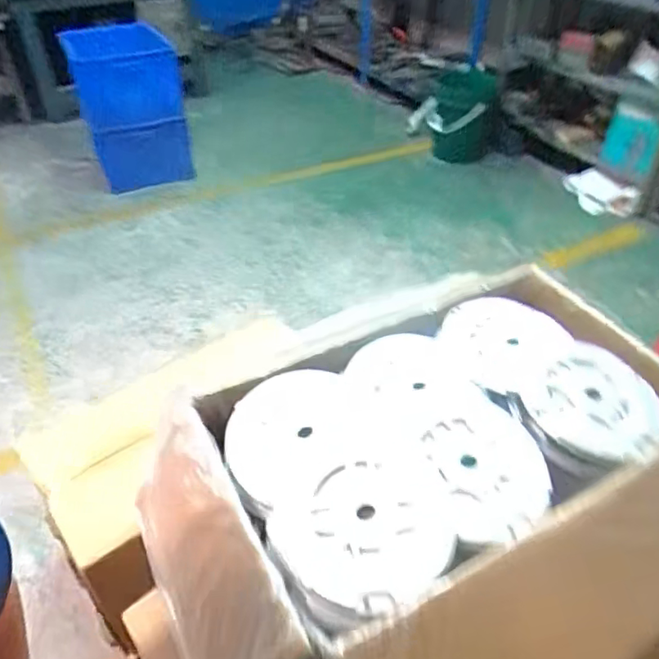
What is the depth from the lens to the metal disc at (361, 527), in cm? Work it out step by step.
Edge pixels: (282, 569), (435, 478)
True span across the line of sight ≈ 14.3 cm
Apparent span = √((435 - 282)² + (569 - 478)²) = 178 px
Focal length ≈ 560 px
Distance = focal length × true span / apparent span = 560 × 14.3 / 178 = 45.0 cm
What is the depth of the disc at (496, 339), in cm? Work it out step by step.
Edge pixels: (447, 312), (518, 388)
True span across the line of sight ≈ 11.0 cm
Apparent span = √((518 - 447)² + (388 - 312)²) = 104 px
Distance = focal length × true span / apparent span = 560 × 11.0 / 104 = 59.2 cm
